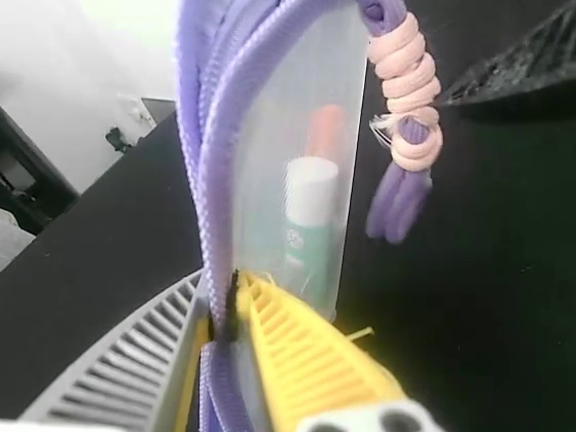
point (x=64, y=288) camera distance	39.5 cm
the pale wall near (x=74, y=57) camera range	150.4 cm
distance the pale wall near (x=74, y=57) to point (x=60, y=107)	17.4 cm
farthest of point (x=76, y=300) and point (x=206, y=218)	point (x=76, y=300)
real distance point (x=76, y=300) to point (x=566, y=244)	34.9 cm
distance camera to point (x=173, y=232)	39.3 cm
point (x=46, y=131) to point (x=173, y=232) dist	137.0 cm
nearer the camera, point (x=566, y=244) or point (x=46, y=131)	point (x=566, y=244)
